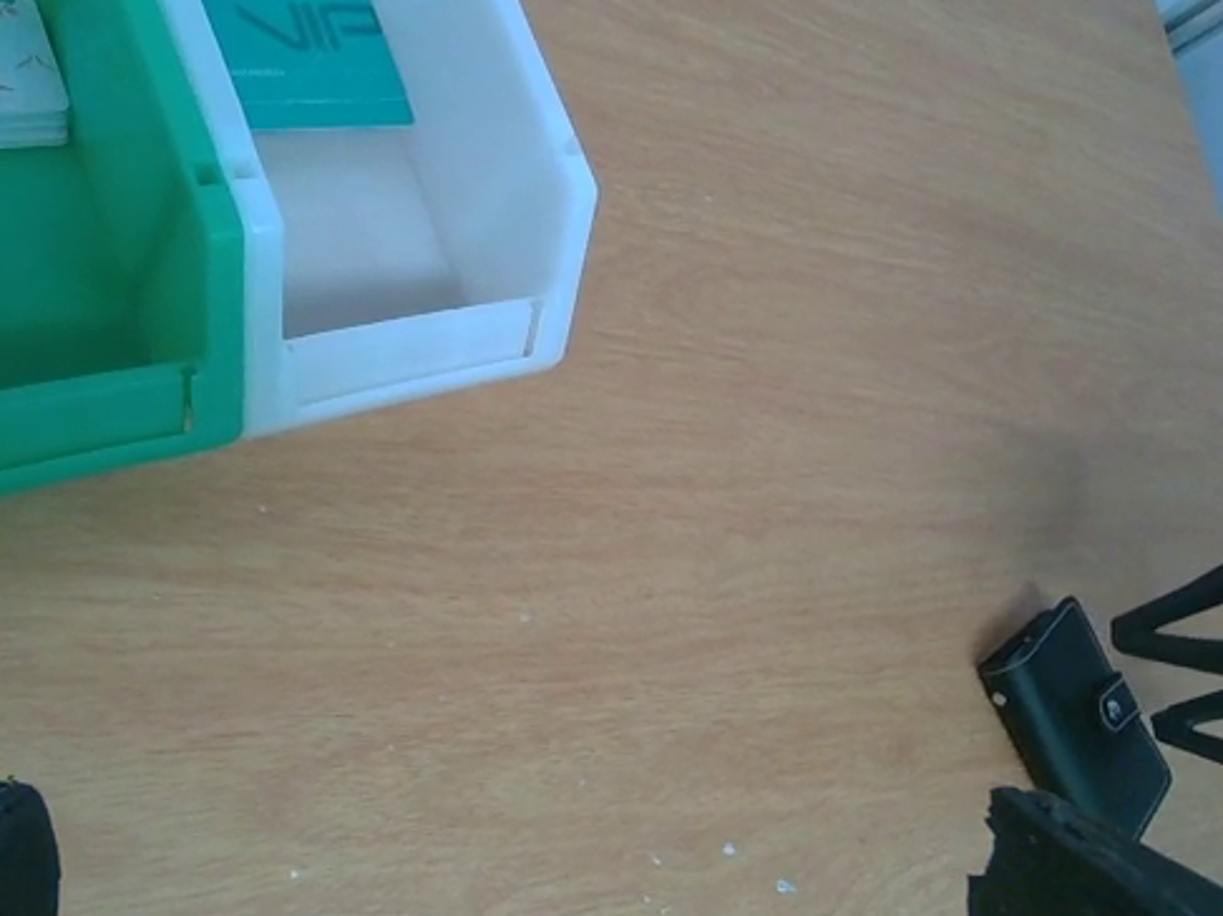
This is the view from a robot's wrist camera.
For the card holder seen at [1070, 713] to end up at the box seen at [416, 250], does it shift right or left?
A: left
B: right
A
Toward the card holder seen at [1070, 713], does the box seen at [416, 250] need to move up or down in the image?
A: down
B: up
A
